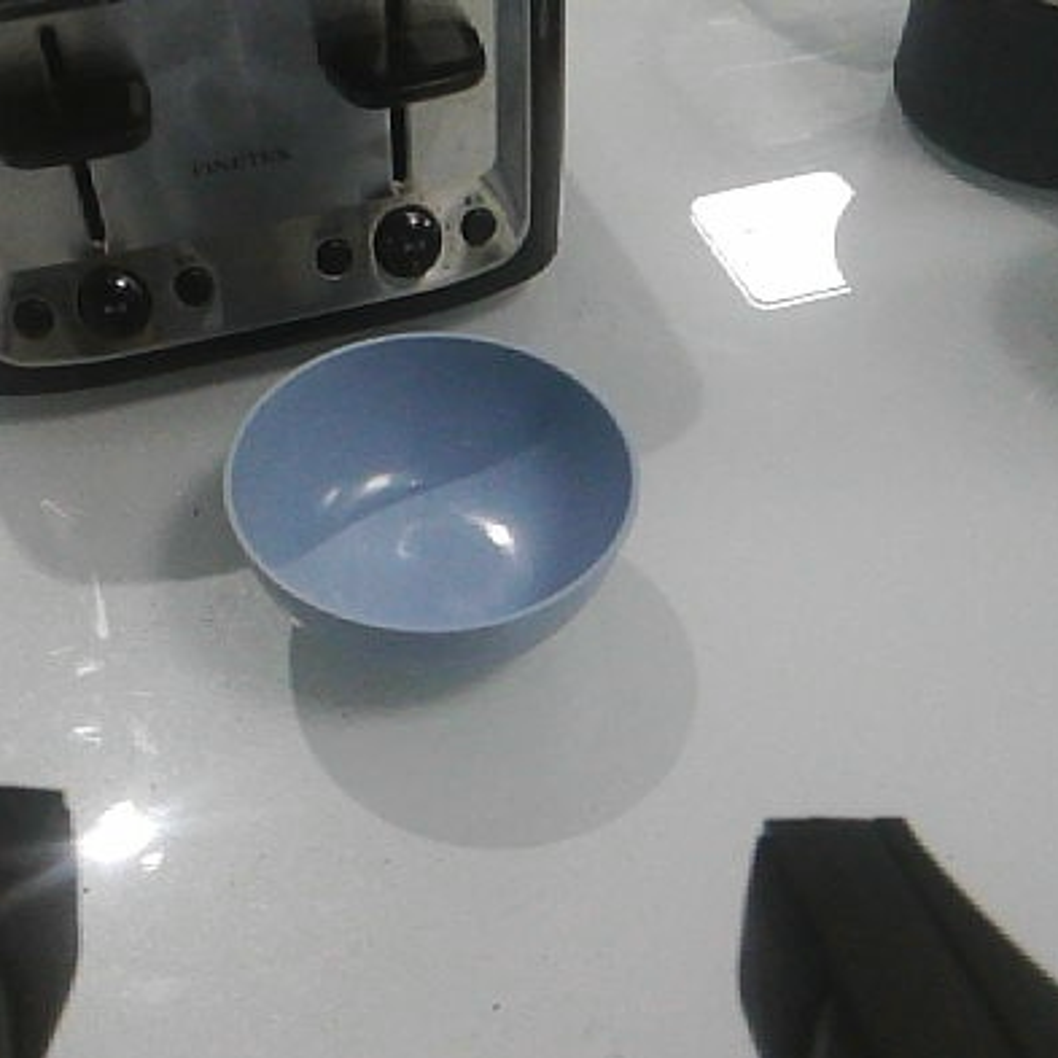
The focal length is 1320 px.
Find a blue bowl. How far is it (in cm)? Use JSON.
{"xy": [432, 491], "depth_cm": 49.1}
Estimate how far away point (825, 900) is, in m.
0.095
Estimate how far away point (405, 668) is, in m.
0.419
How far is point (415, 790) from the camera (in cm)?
42.0
